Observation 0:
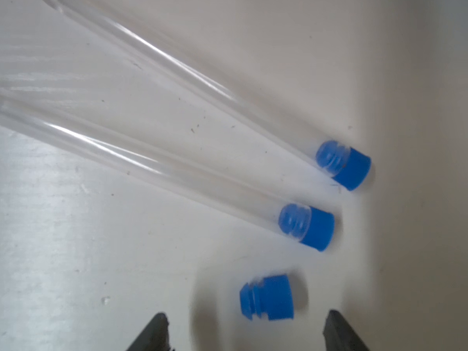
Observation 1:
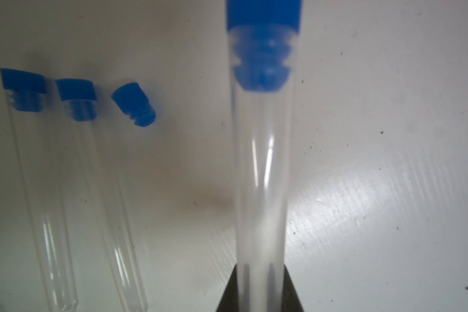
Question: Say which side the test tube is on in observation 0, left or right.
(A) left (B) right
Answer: A

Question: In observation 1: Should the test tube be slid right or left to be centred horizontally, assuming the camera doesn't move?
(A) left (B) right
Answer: B

